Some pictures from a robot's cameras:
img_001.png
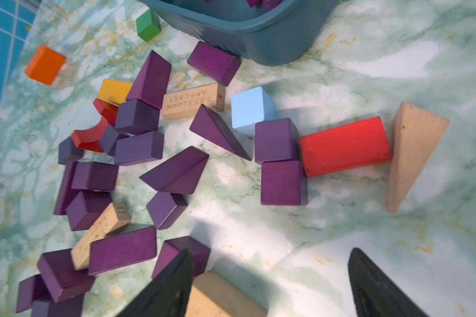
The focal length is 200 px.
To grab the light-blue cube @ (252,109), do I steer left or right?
Left
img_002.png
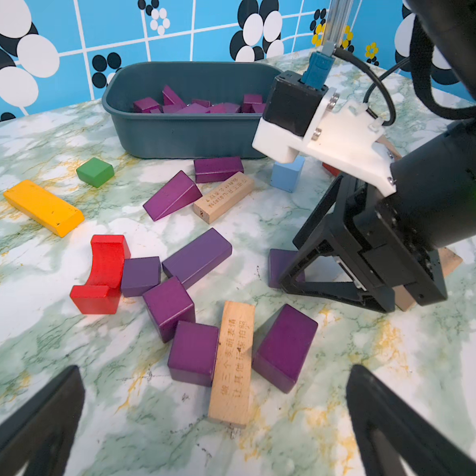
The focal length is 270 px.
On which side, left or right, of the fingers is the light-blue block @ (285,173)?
Right
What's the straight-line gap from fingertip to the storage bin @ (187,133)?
27.9 centimeters
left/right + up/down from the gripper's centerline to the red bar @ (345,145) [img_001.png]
5.8 centimeters right, then 2.4 centimeters up
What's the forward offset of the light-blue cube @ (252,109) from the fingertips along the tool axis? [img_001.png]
9.7 centimeters
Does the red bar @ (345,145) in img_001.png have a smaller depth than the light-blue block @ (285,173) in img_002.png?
Yep
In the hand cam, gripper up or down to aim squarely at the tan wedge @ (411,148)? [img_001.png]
Up
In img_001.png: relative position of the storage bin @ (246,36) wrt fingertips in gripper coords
1.6 centimeters left, then 9.2 centimeters up, then 10.9 centimeters forward
